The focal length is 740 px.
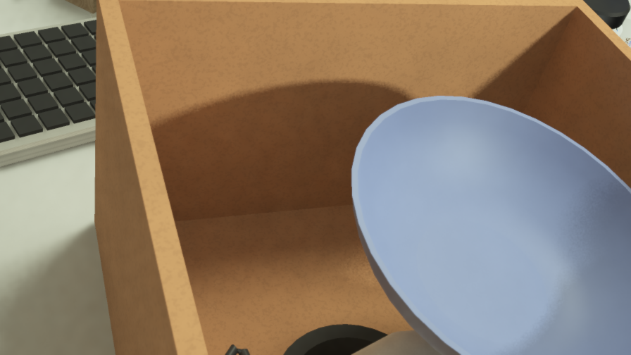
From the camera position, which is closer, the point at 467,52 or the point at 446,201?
the point at 446,201

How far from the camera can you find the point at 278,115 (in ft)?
1.484

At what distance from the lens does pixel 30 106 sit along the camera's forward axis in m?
0.525

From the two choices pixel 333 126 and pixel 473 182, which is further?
pixel 333 126

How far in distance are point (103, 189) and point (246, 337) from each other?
120mm

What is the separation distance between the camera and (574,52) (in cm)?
47.2

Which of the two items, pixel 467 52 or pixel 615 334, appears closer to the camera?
pixel 615 334

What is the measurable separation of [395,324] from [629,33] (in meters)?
0.324

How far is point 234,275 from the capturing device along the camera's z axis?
0.469 metres

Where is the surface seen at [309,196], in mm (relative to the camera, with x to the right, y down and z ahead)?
(-4, 13, 516)

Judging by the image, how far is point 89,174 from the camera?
1.671 feet

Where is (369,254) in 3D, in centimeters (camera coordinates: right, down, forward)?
(2.3, 3.3, 31.4)

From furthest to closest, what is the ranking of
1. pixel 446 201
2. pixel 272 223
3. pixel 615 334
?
1. pixel 272 223
2. pixel 446 201
3. pixel 615 334

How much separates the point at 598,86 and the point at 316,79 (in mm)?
173

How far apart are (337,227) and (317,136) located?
75 mm

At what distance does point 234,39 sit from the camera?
402mm

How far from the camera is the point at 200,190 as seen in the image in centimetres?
47.7

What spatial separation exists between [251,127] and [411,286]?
150mm

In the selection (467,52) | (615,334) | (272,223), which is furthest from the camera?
(272,223)

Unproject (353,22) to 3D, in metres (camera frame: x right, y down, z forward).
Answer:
(0.022, -0.088, 0.419)

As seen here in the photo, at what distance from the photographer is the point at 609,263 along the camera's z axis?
398mm

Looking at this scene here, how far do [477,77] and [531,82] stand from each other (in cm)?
4.6

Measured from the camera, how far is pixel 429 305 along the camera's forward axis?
35.8 centimetres
